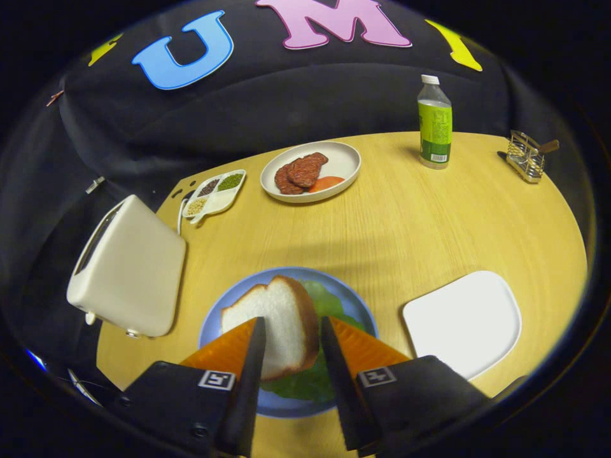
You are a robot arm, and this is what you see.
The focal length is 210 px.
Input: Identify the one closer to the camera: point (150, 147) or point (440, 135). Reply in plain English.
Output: Of point (150, 147) and point (440, 135), the lower depth value goes to point (440, 135).
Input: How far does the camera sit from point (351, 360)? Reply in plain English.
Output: Point (351, 360) sits 8.1 cm from the camera.
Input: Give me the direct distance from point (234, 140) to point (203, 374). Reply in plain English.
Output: Measured point to point, point (234, 140) and point (203, 374) are 65.9 cm apart.
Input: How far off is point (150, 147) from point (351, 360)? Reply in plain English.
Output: The 3D distance between point (351, 360) and point (150, 147) comes to 85.3 cm.
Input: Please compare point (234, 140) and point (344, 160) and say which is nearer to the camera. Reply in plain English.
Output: Measured from the camera, the closer of point (234, 140) and point (344, 160) is point (344, 160).
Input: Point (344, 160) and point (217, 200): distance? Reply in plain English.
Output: The estimated distance from point (217, 200) to point (344, 160) is 29.9 cm.
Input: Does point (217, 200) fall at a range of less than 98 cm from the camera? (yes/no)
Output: yes
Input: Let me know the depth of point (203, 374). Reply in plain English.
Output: Point (203, 374) lies at roughly 5.7 cm from the camera.
